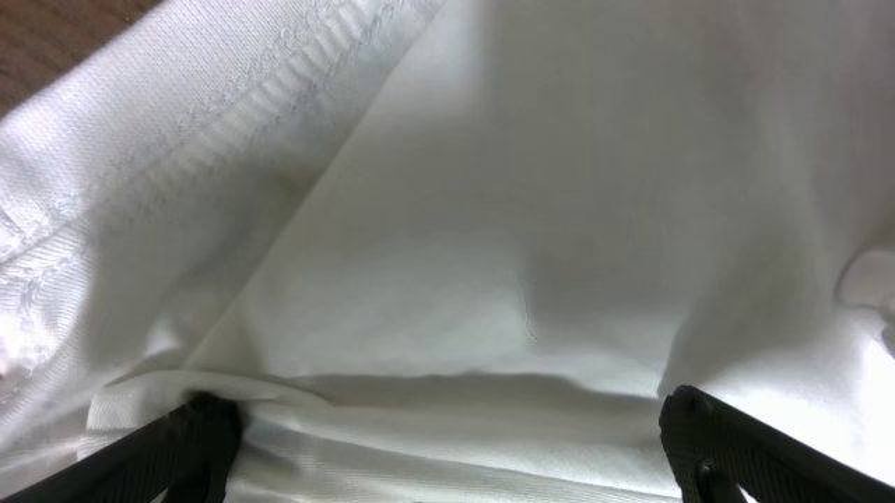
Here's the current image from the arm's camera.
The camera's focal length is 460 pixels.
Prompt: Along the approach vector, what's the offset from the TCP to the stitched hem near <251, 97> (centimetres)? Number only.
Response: 1.2

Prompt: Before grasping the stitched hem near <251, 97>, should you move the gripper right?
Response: no

